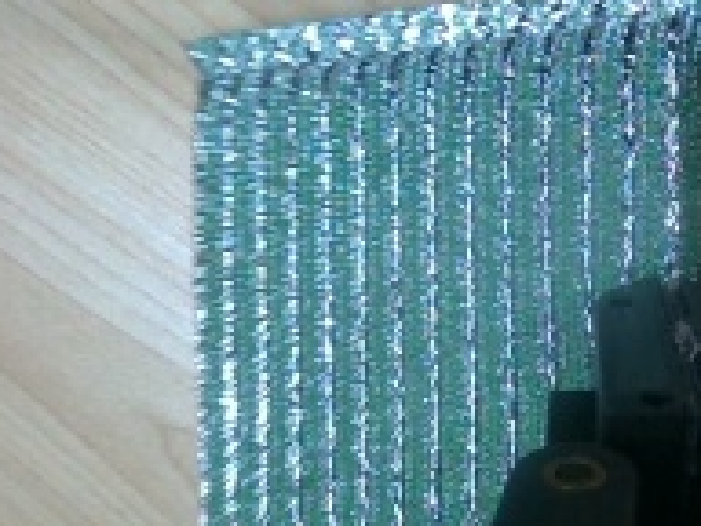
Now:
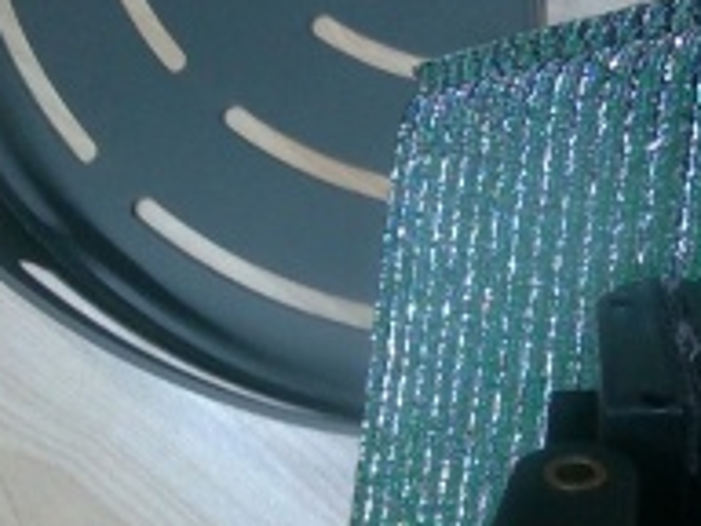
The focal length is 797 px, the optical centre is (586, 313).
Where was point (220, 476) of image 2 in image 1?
[5, 70]
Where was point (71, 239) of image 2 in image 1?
out of view
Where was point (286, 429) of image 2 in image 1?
out of view
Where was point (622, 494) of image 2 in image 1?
on the gripper
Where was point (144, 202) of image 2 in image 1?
out of view
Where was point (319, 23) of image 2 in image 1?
out of view
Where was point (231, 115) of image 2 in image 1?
out of view
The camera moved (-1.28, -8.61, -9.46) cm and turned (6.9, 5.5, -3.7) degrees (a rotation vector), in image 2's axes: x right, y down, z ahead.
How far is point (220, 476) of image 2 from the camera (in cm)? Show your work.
In image 1: (5, 70)
Lens distortion: small
Without the rotation = (5, 70) rotated by (-6.9, -5.5, 3.7) degrees = (-84, 117)
Disparity in y = 117 − 476 = -359 px
Pixels from centre = 117 − 313 = -196 px
Depth = (focal length × move down − pixels from centre × move ahead) / disparity = (797 × (-8.61) − (-196) × (-9.46)) / (-359) = (-6862.17 − 1854.16) / (-359) = -8716.33 / (-359) = 24.3 cm
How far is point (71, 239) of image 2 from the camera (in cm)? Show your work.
In image 1: out of view, so can't triangulate
Estimated depth ≈ 24.8 cm
